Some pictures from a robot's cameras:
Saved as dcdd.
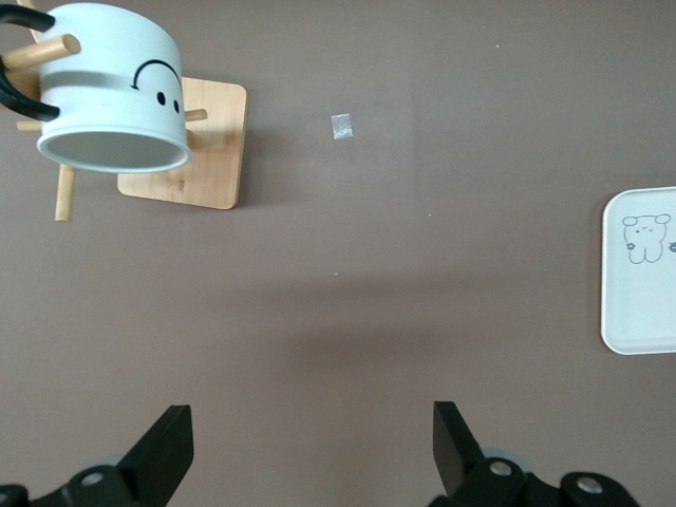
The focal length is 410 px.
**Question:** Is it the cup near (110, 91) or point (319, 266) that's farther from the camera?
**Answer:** Point (319, 266).

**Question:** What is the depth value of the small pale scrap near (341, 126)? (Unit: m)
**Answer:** 0.53 m.

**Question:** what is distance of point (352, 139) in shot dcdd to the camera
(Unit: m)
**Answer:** 0.53 m.

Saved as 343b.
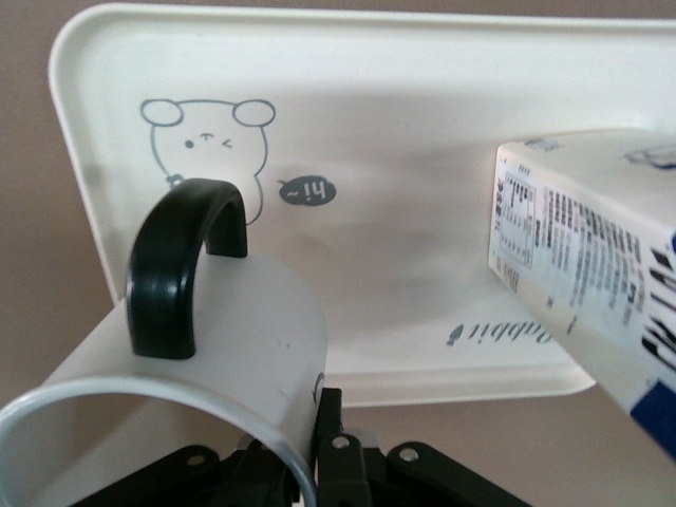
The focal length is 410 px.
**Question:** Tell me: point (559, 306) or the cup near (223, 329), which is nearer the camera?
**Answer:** The cup near (223, 329).

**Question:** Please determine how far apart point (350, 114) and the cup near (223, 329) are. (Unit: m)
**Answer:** 0.12 m.

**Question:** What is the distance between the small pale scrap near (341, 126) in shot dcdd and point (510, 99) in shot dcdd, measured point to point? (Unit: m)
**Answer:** 0.22 m.

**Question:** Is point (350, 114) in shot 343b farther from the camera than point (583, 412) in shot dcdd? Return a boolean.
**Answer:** False

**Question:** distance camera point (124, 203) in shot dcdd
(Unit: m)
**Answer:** 0.56 m.

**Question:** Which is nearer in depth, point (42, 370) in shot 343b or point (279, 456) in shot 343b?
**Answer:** Point (279, 456) in shot 343b.

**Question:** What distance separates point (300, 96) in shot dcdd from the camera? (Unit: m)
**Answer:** 0.53 m.

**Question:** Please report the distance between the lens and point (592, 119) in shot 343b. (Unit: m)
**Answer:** 0.20 m.

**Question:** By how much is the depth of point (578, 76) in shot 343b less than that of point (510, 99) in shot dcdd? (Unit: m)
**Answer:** 0.32 m.

